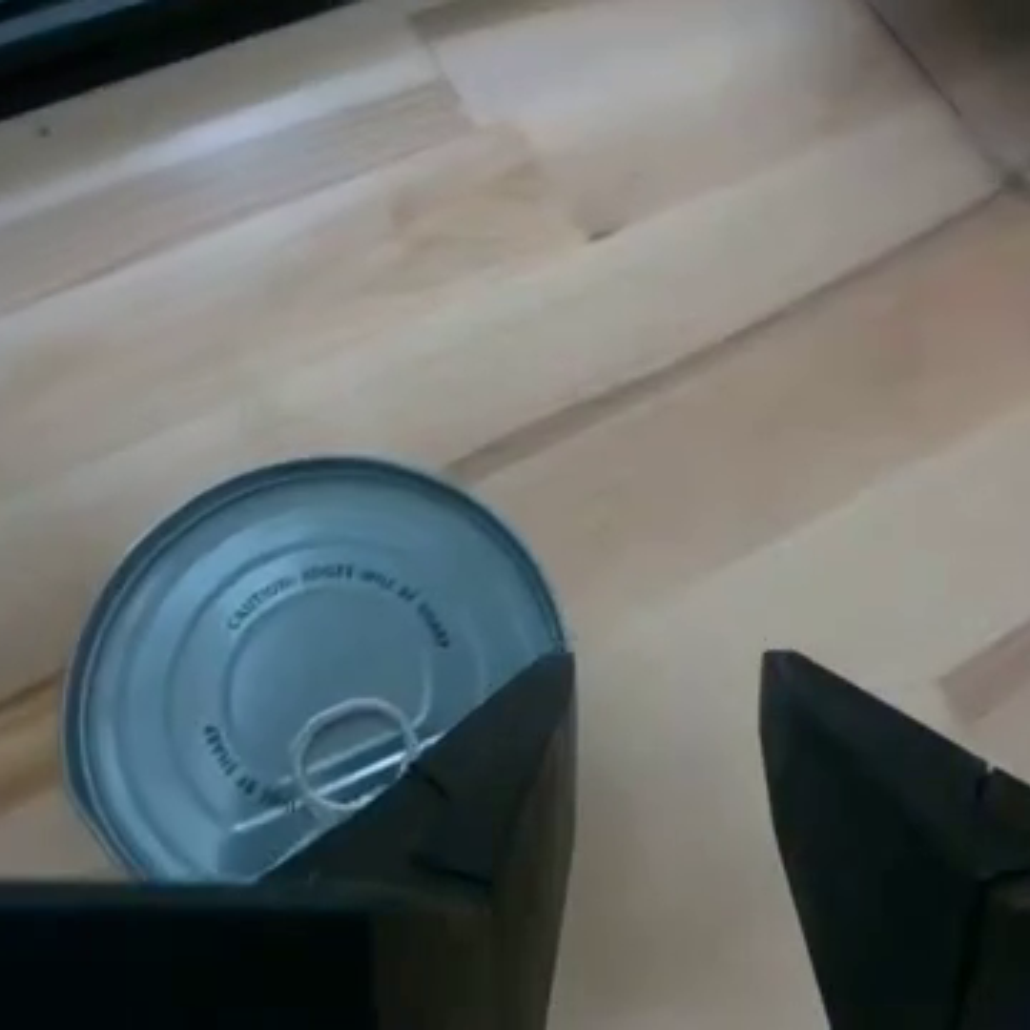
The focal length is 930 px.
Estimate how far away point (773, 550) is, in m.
0.209
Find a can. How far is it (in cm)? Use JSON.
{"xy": [319, 613], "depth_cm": 16.3}
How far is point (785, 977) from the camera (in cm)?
18.0
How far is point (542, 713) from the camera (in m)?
0.086
